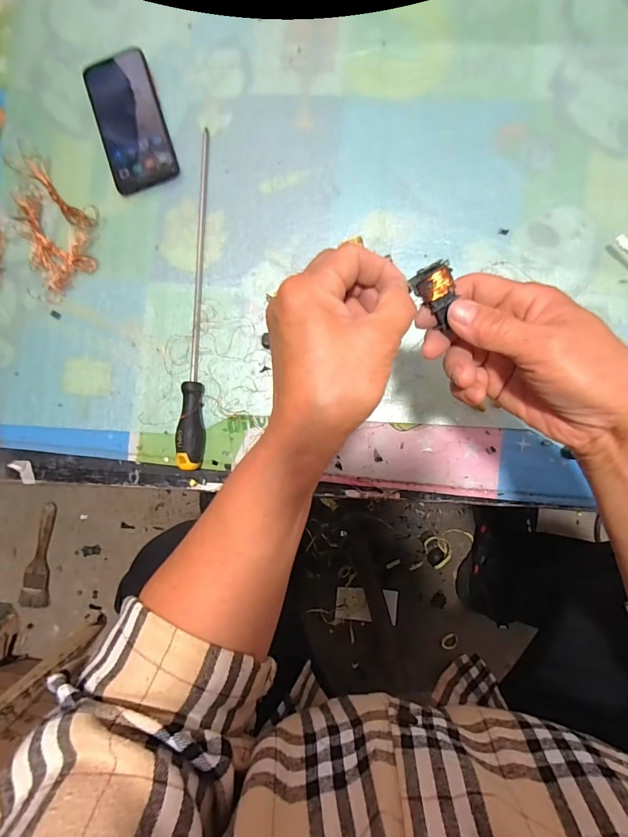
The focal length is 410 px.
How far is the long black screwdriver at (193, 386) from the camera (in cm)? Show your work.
Opposite edges: (204, 128), (197, 469)
True size across the line of sight ≈ 38.1 cm
Size in the image = √((204 − 197)² + (469 − 128)²) = 341 px
Depth = focal length × true size / size in the image = 410 × 38.1 / 341 = 45.8 cm
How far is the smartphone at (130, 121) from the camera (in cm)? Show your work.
Opposite edges: (110, 56), (150, 187)
True size across the line of sight ≈ 16.1 cm
Size in the image = √((150 − 110)² + (187 − 56)²) = 137 px
Depth = focal length × true size / size in the image = 410 × 16.1 / 137 = 48.2 cm
